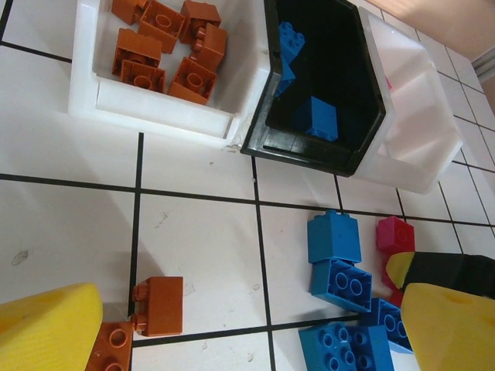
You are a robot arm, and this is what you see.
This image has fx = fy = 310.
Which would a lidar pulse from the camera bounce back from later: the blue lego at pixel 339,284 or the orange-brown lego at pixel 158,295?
the blue lego
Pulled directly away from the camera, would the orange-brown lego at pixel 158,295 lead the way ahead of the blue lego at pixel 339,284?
no
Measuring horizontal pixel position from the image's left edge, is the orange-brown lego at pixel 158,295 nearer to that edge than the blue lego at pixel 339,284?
yes
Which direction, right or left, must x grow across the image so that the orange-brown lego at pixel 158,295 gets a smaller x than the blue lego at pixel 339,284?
right
